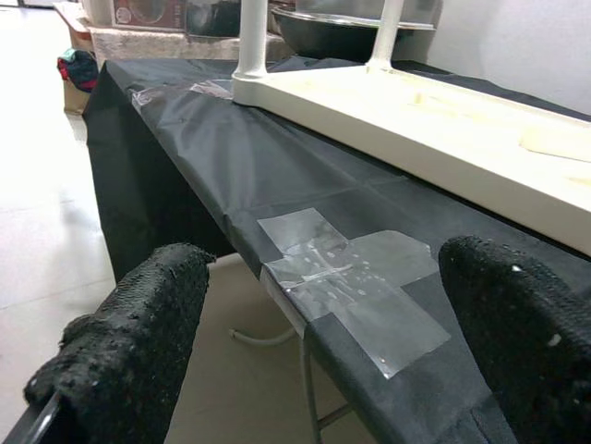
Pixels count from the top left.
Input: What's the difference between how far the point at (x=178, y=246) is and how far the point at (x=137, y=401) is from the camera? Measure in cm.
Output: 3.1 cm
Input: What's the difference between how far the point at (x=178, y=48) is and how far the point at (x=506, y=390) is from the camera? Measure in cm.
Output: 99.6 cm
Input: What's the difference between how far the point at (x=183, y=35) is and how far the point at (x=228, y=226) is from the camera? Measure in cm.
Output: 75.6 cm
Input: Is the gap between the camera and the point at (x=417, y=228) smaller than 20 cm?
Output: nope
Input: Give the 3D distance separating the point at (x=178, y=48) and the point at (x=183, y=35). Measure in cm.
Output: 3.8 cm
